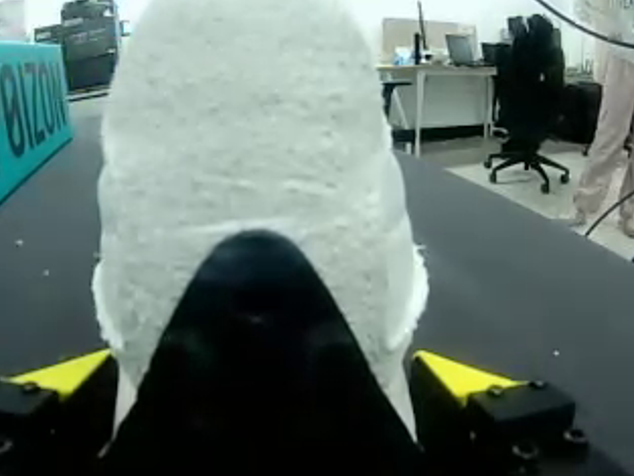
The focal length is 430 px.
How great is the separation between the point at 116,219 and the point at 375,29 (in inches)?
137.63

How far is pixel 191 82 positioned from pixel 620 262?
0.253 metres

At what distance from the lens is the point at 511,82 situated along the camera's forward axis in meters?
2.247

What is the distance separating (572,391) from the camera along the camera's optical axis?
12.7 centimetres

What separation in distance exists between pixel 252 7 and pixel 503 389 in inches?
3.37

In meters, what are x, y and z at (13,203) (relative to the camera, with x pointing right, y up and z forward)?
(-0.271, 0.028, 0.313)

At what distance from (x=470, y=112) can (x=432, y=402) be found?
13.160 ft

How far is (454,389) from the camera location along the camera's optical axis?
0.283 feet

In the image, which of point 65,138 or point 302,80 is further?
point 65,138

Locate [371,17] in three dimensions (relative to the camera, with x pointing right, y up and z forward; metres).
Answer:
(0.480, 1.733, 3.059)

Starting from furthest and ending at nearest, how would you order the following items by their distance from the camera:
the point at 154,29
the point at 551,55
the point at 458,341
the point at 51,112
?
the point at 551,55 → the point at 51,112 → the point at 458,341 → the point at 154,29

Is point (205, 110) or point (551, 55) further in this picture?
point (551, 55)

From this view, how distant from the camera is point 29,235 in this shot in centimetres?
24.9

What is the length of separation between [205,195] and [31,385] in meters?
0.054

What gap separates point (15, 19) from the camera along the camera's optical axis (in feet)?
6.425

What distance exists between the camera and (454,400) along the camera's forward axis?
84mm

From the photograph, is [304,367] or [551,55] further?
[551,55]

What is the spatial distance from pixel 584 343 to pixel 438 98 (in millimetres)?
3679

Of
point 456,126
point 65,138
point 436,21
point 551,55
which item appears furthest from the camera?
point 456,126

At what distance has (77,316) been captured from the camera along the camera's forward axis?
0.559 feet

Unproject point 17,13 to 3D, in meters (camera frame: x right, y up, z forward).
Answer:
(-1.883, 1.438, 1.950)

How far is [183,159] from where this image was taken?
6.5cm

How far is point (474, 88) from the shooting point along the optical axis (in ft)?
11.678
